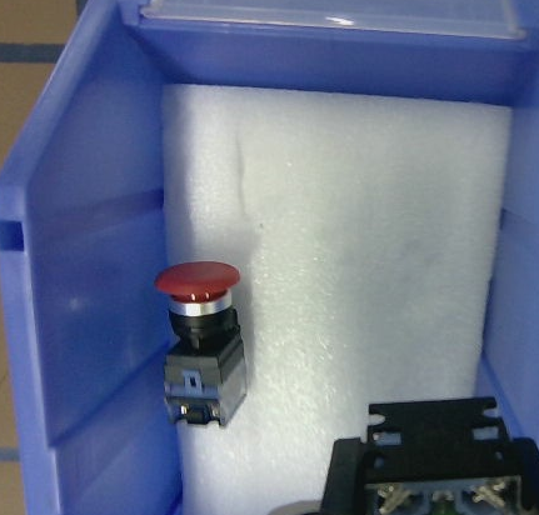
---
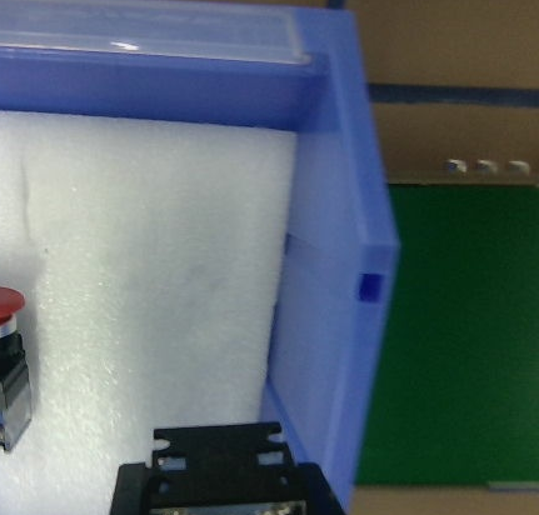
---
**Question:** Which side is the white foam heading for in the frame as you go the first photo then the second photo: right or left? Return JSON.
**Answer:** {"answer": "left"}

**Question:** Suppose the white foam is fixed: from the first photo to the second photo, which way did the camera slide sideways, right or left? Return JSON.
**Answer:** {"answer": "right"}

